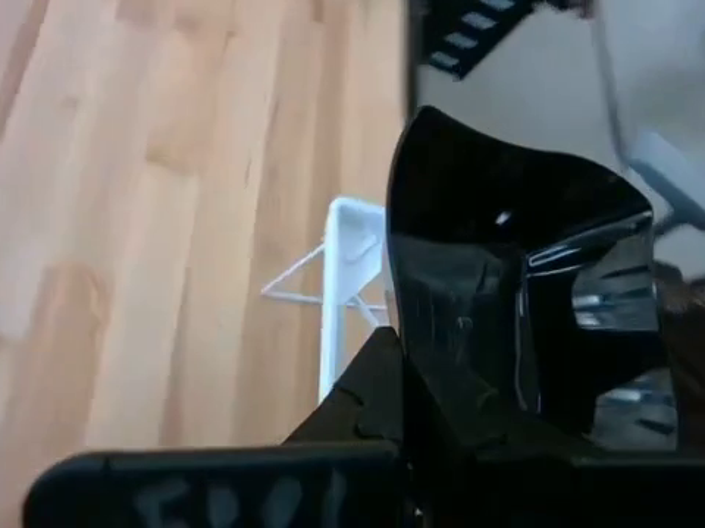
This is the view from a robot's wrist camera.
Does the spot at (219, 144) appear closer to the camera than the rack located at (351, 279) in this picture?
Answer: no
From this vantage point, how far off is the spot at (78, 100)? I need it in cm. Tell me briefly.
Answer: 35.5 centimetres from the camera.
what depth is the spot at (347, 41) at
I need it in cm. Tell me briefly.
Answer: Depth: 49.6 centimetres.
Where along the depth axis is the spot at (21, 382), counting from the camera? I need it in cm. Tell me briefly.
Answer: Roughly 28.8 centimetres from the viewpoint.
Please report the distance between the lens and the spot at (679, 106). I need it in cm. Tell me briefly.
Answer: Looks like 243.9 centimetres.
closer one? the spot at (397, 242) / the spot at (547, 28)
Tell me briefly.
Answer: The spot at (397, 242), by the look of it.
What's the spatial distance between the spot at (679, 106) and the rack located at (351, 279)? I need it in cm. Tell me briefly.
Answer: Close to 290.9 centimetres.
How far is the spot at (397, 242) away from the spot at (347, 41)? I need it in cm. Tell me briefly.
Answer: Estimated: 43.3 centimetres.
